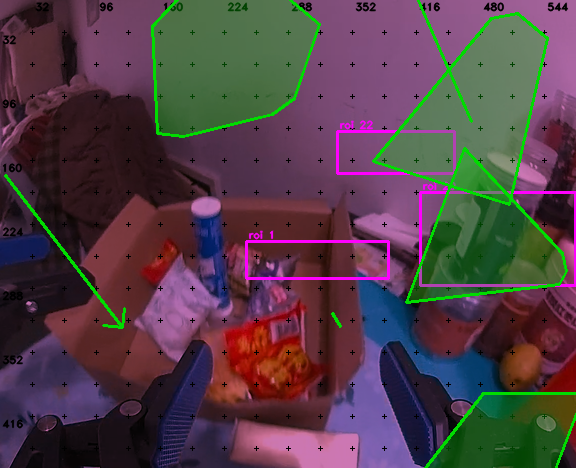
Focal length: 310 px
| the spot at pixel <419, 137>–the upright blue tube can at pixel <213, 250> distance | 14 inches |
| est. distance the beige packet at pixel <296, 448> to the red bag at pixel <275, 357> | 3 inches |
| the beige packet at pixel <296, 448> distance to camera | 8 inches |
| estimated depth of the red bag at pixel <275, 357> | 10 inches |
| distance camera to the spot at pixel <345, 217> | 12 inches |
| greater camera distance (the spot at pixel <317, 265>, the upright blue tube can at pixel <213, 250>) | the spot at pixel <317, 265> |
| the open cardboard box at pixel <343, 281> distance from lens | 10 inches |
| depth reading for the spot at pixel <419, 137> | 17 inches |
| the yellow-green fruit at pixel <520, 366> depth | 9 inches |
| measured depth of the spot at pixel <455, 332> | 11 inches |
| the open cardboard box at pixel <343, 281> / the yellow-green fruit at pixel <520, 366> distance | 9 inches |
